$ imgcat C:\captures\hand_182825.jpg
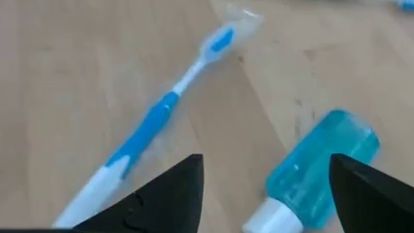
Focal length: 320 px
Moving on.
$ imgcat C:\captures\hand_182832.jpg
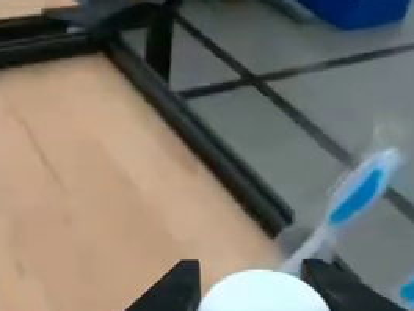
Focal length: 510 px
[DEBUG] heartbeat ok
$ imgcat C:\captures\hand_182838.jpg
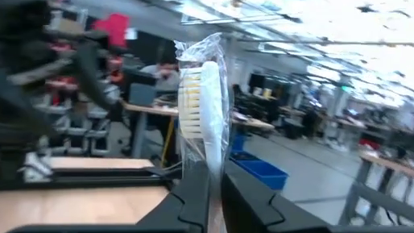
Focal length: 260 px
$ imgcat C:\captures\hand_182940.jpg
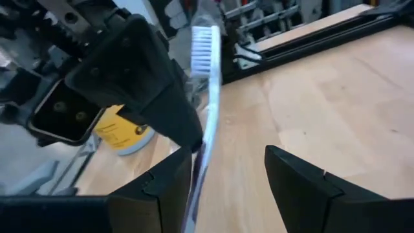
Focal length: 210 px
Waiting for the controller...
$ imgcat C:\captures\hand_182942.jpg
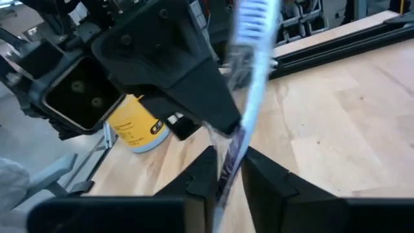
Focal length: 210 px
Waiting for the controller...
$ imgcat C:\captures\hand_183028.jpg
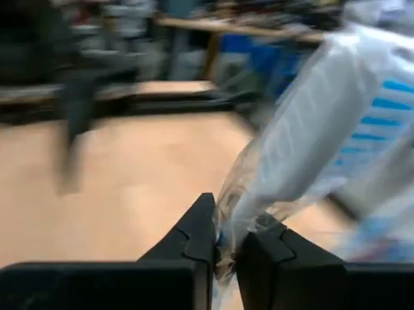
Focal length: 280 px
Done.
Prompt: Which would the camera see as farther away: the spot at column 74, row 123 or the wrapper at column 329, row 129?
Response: the spot at column 74, row 123

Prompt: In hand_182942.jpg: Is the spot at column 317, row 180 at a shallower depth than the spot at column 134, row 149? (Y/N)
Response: Y

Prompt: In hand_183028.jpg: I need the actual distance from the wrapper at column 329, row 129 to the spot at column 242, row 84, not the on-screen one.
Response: around 311.0 cm

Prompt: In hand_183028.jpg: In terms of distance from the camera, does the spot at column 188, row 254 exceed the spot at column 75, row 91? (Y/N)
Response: N

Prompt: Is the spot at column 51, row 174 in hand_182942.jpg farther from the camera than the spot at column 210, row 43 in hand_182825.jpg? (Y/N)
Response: Y

